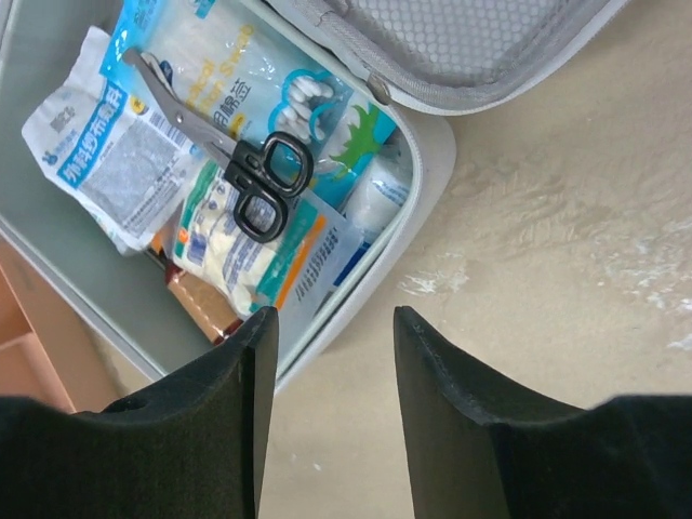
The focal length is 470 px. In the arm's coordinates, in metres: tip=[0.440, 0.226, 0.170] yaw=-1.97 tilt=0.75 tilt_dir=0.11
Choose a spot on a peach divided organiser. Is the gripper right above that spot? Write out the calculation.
Peach divided organiser: at (2, 330)
Where the gripper would land: (442, 232)
Gap right in the image ≈ -0.376 m
Gap up in the image ≈ -0.107 m
Image right, in the arm's axes = (cos(yaw), sin(yaw)) = (cos(-1.97), sin(-1.97)) = (-0.389, -0.921)
Image up, in the arm's axes = (-sin(yaw), cos(yaw)) = (0.921, -0.389)
Move = gap right × image right + gap up × image up = -0.376 × (-0.389, -0.921) + (-0.107) × (0.921, -0.389) = (0.048, 0.388) m
New position = tip + move = (0.440, 0.226) + (0.048, 0.388) = (0.488, 0.614) m
Distance to move = √(0.048² + 0.388²) = 0.391 m
Lined up (within 0.02 m)? 0.391 ≥ 0.02, so no
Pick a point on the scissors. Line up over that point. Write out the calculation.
Scissors: at (244, 159)
Where the gripper would land: (442, 232)
Gap right in the image ≈ -0.098 m
Gap up in the image ≈ 0.044 m
Image right, in the arm's axes = (cos(yaw), sin(yaw)) = (cos(-1.97), sin(-1.97)) = (-0.389, -0.921)
Image up, in the arm's axes = (-sin(yaw), cos(yaw)) = (0.921, -0.389)
Move = gap right × image right + gap up × image up = -0.098 × (-0.389, -0.921) + 0.044 × (0.921, -0.389) = (0.079, 0.073) m
New position = tip + move = (0.440, 0.226) + (0.079, 0.073) = (0.519, 0.299) m
Distance to move = √(0.079² + 0.073²) = 0.108 m
Already lined up (within 0.02 m)? 0.108 ≥ 0.02, so no
